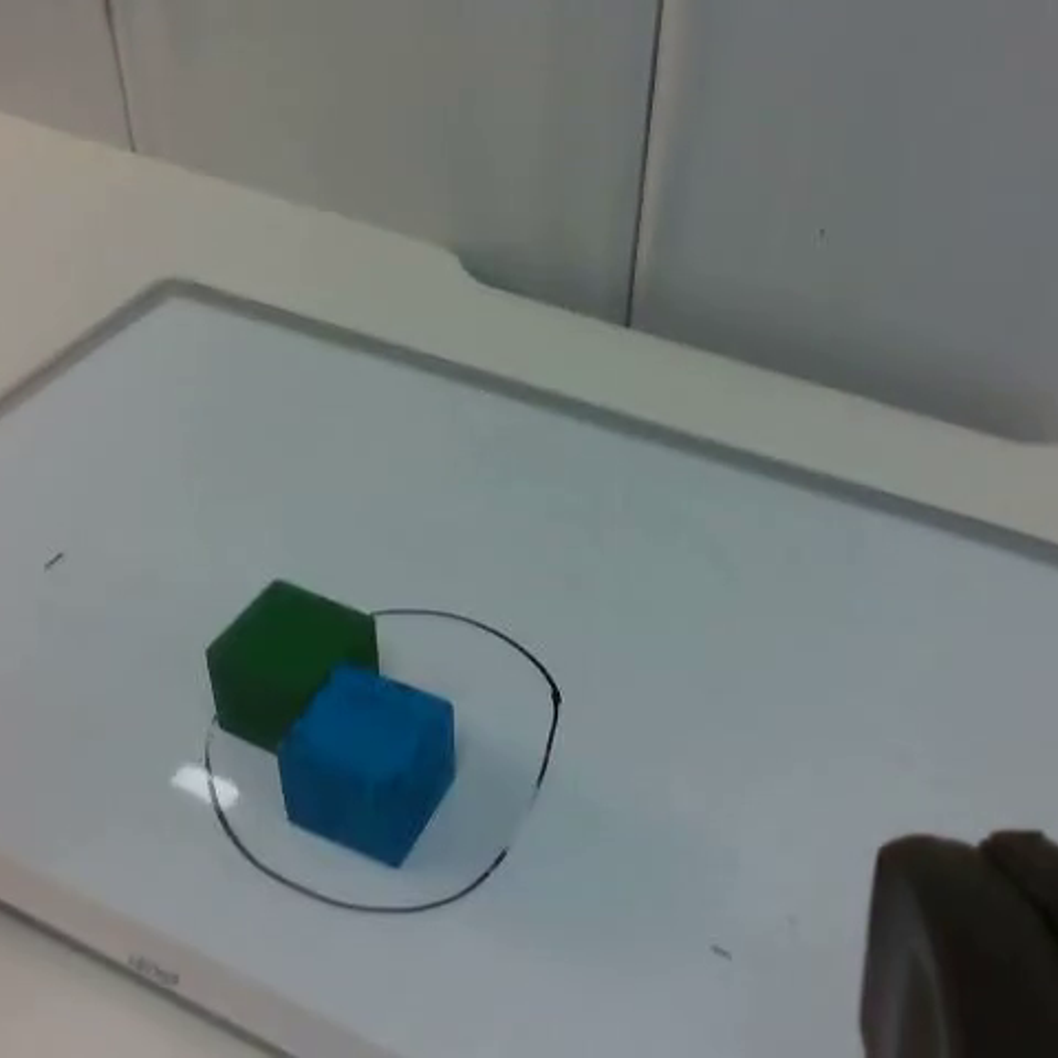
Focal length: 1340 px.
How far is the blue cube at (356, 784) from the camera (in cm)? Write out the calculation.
Physical size ≈ 6.7 cm
Edges: (331, 841), (401, 685)
Size in pixels = √((401 - 331)² + (841 - 685)²) = 171 px
Distance from the camera = focal length · physical size / size in pixels = 1340 · 6.7 / 171 = 52.5 cm
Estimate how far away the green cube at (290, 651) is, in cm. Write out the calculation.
Physical size ≈ 7.0 cm
Edges: (216, 713), (345, 606)
Size in pixels = √((345 - 216)² + (713 - 606)²) = 168 px
Distance from the camera = focal length · physical size / size in pixels = 1340 · 7.0 / 168 = 55.8 cm
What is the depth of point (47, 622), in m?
0.620
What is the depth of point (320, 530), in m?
0.661
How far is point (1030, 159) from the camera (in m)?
0.665
